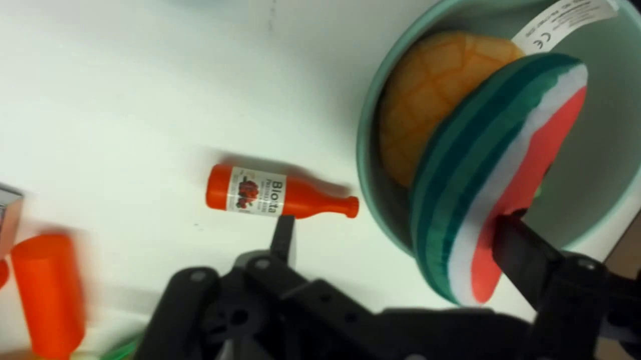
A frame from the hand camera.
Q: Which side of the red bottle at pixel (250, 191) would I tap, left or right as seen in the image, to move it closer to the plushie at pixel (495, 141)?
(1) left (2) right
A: 1
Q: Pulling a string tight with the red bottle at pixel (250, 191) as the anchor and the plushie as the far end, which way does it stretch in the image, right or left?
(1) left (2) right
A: 2
